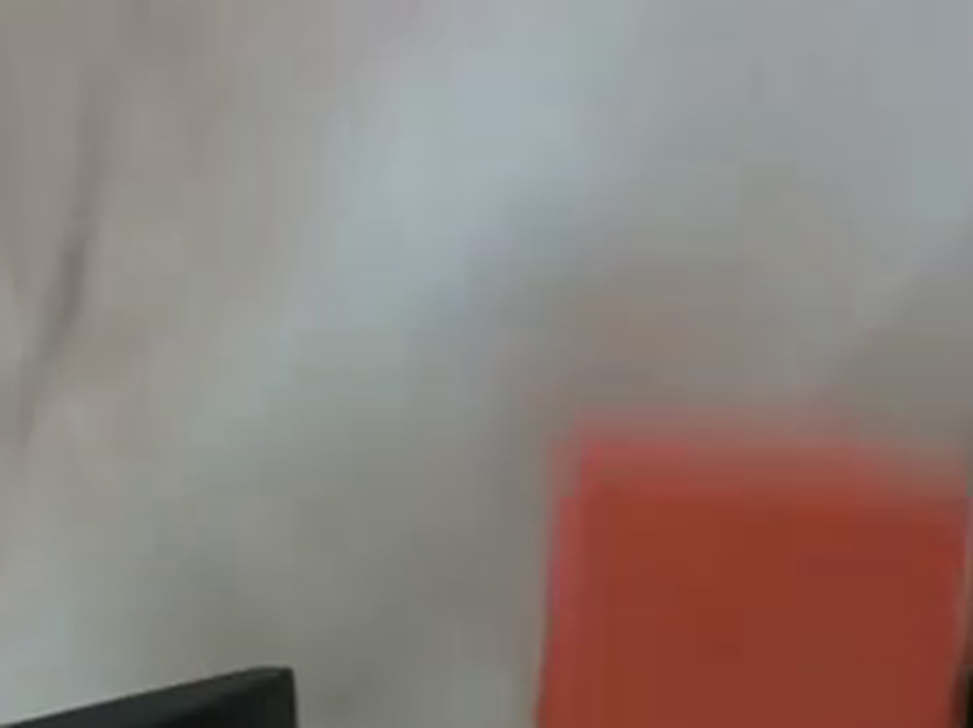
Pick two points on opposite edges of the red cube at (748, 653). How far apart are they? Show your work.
Actual span: about 3.6 cm
Endpoints: (544, 633), (962, 675)
Apparent span = sqrt((962 - 544)^2 + (675 - 633)^2) = 420 px
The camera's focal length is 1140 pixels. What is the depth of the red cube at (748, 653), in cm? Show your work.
Distance = focal length * actual span / apparent span = 1140 * 3.6 / 420 = 9.8 cm
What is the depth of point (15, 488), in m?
0.117
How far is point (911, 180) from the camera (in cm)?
10.6
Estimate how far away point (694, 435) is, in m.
0.111
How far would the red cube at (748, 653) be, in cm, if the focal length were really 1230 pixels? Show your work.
Distance = focal length * actual span / apparent span = 1230 * 3.6 / 420 = 10.5 cm
